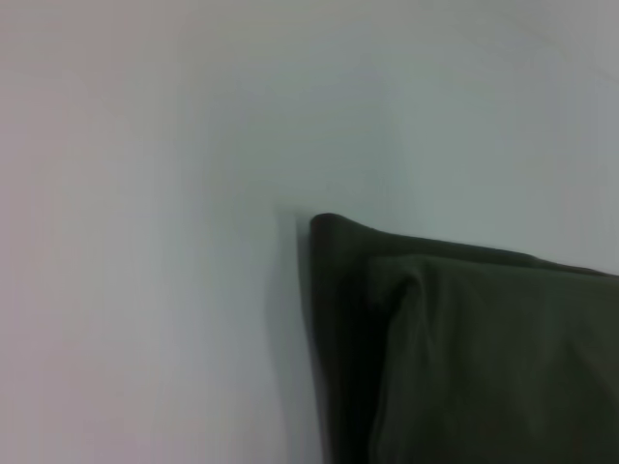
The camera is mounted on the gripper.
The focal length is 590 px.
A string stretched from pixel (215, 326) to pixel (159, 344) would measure 0.021 meters.
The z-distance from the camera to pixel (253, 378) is 0.201 meters.
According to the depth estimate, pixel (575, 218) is 0.364 meters from the camera.
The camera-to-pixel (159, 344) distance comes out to 0.187 meters.
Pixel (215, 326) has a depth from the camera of 0.200 meters.
